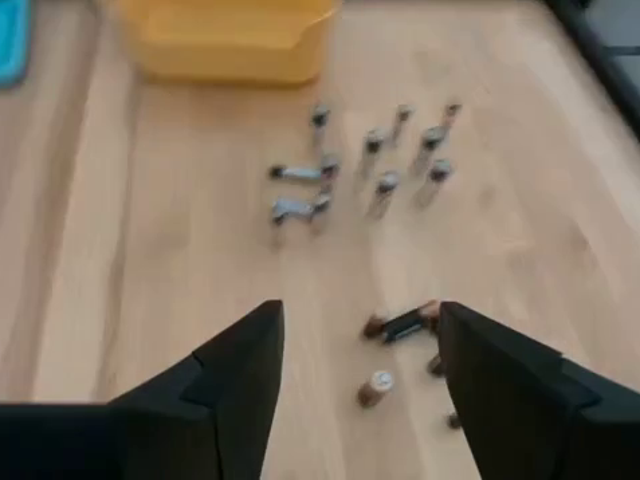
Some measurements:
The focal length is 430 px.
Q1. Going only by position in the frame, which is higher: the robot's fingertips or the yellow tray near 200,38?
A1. the yellow tray near 200,38

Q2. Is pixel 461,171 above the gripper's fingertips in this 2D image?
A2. yes

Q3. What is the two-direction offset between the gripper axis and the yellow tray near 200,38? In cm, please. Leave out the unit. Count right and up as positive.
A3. -11.8, 9.0

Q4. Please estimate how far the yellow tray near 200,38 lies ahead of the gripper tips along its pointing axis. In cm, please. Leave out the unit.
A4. 31.5

